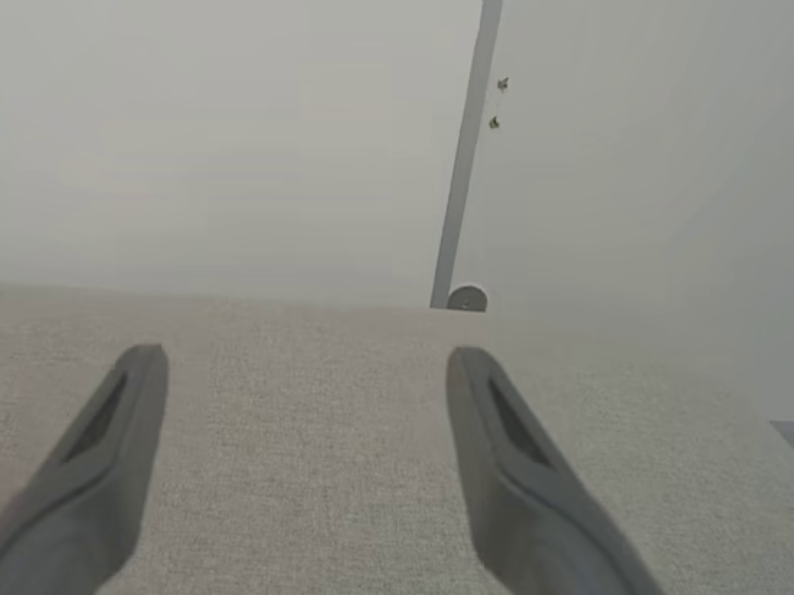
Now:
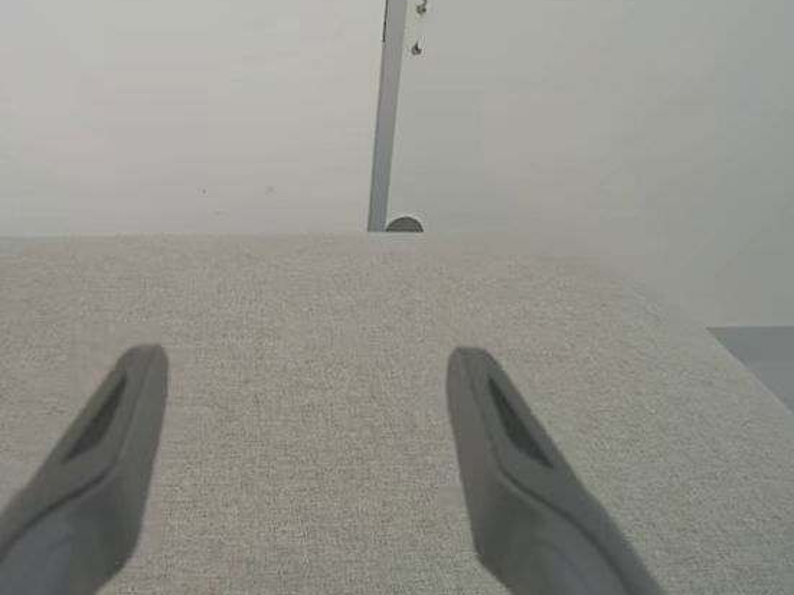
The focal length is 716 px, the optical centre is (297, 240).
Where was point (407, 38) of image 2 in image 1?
[486, 112]
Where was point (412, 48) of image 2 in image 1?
[490, 121]
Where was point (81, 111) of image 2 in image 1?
[159, 166]
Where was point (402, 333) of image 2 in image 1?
hidden
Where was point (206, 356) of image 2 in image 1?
[277, 441]
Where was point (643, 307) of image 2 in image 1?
[723, 417]
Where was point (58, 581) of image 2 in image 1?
on the gripper
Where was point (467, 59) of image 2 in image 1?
[544, 137]
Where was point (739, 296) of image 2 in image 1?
out of view
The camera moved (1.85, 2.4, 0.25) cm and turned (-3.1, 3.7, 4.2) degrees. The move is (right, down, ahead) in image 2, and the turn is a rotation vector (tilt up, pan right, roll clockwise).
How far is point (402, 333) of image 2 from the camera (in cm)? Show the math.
Match in image 1: hidden, so can't triangulate
Depth by eye ≈ 39.0 cm
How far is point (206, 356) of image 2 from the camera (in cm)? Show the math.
Match in image 1: (277, 441)
Lens distortion: small
Without the rotation = (277, 441) rotated by (3.1, -3.7, -4.2) degrees = (244, 403)
Shift in y = 403 - 356 = 47 px
Pixels from centre = 403 - 240 = 163 px
Depth = (focal length * move down - pixels from centre * move ahead) / shift = (716 * 2.4 - 163 * 0.25) / 47 = (1718.4 - 40.75) / 47 = 1677.65 / 47 = 35.7 cm
